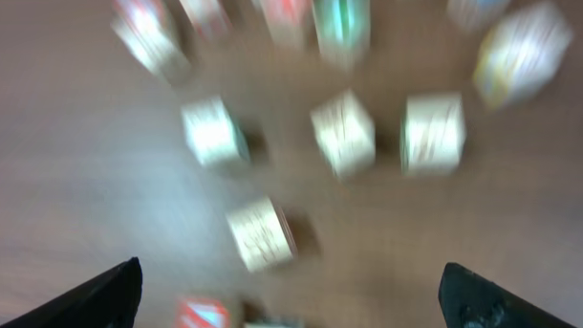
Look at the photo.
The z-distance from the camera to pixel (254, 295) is 21.8 centimeters.
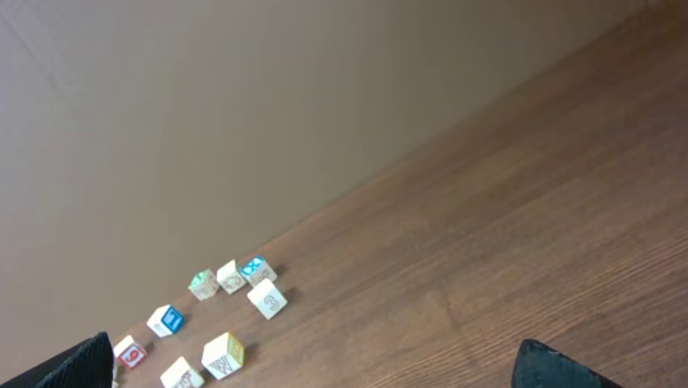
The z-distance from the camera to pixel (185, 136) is 57.4 centimeters.
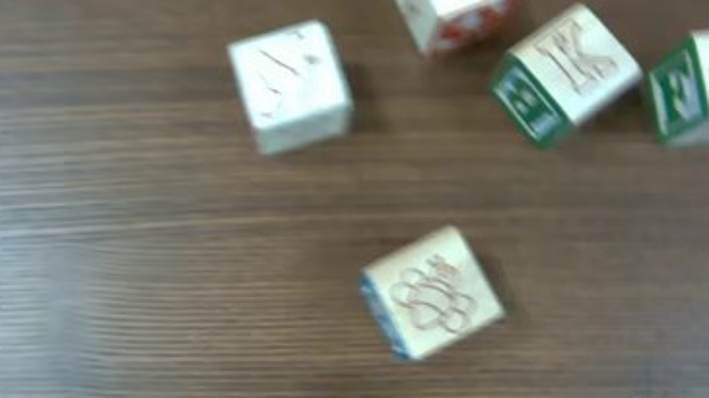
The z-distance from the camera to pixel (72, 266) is 20.6 centimeters.
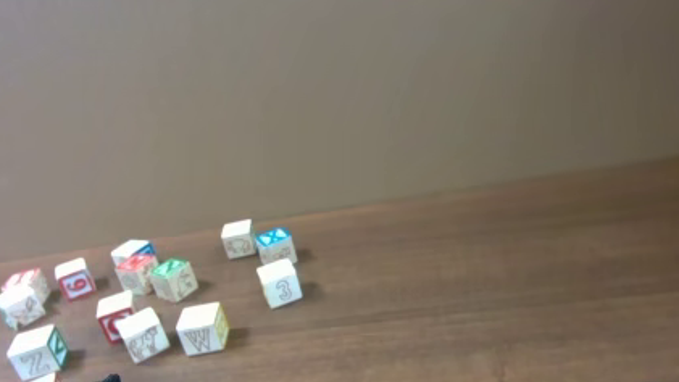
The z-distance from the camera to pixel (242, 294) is 50.0 centimeters.
